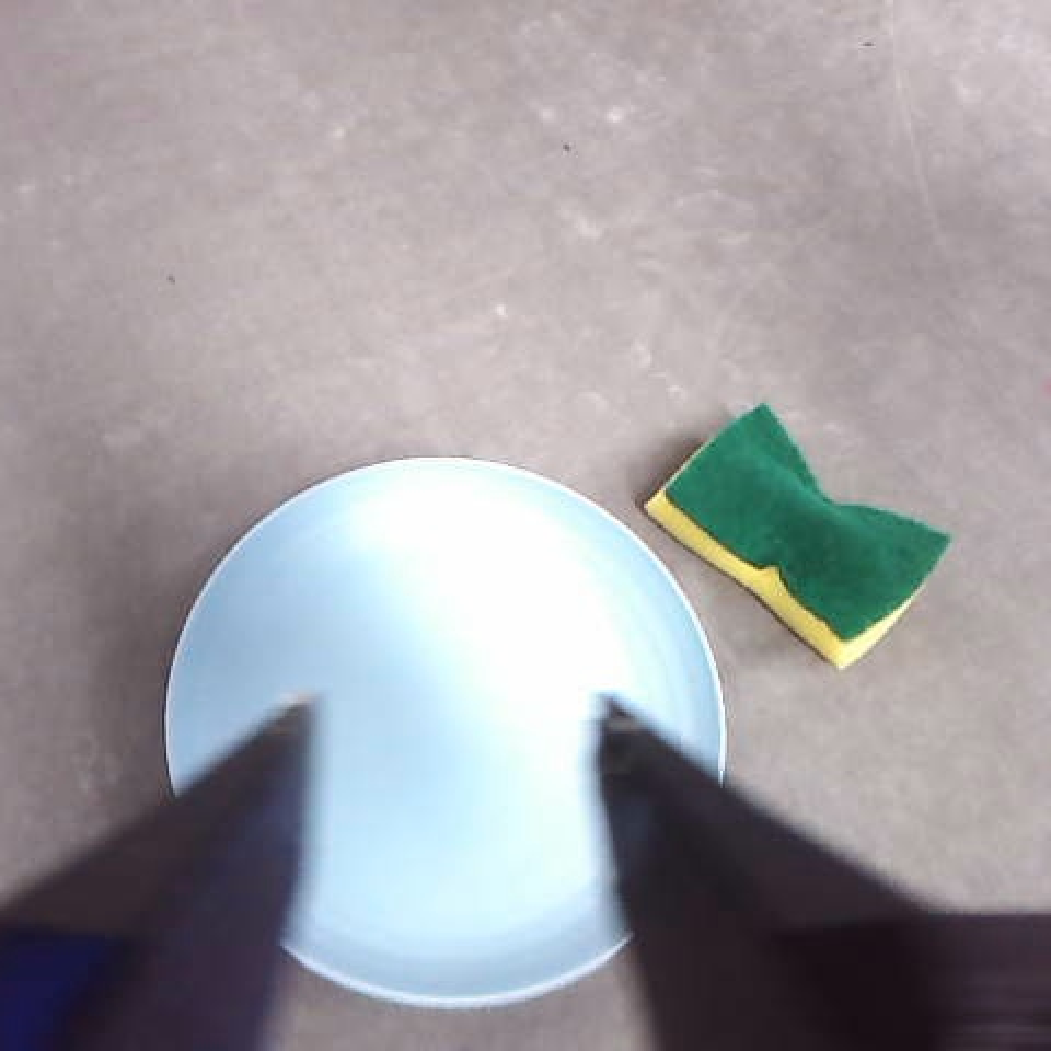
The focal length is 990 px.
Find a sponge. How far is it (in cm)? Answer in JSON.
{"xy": [800, 533], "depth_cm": 40.5}
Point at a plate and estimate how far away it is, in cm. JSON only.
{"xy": [443, 660], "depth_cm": 39.0}
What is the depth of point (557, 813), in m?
0.365
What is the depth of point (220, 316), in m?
0.470
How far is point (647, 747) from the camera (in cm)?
11.2
